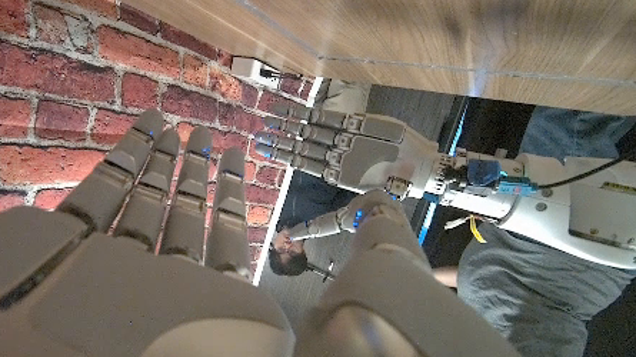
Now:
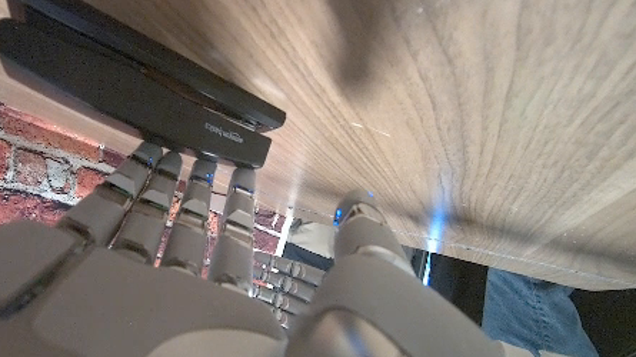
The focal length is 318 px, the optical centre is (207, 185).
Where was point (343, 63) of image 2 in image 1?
out of view
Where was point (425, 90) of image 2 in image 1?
out of view
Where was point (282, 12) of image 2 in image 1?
out of view
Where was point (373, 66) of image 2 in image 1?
out of view
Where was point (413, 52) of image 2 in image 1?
out of view
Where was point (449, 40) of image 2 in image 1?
out of view
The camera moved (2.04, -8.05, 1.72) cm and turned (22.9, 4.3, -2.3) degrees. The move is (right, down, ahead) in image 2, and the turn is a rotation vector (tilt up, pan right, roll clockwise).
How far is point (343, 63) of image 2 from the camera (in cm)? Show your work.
Same point in image 1: out of view, so can't triangulate
Estimated depth ≈ 9.1 cm
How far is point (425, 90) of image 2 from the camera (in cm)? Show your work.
Same point in image 1: out of view, so can't triangulate
Estimated depth ≈ 9.2 cm
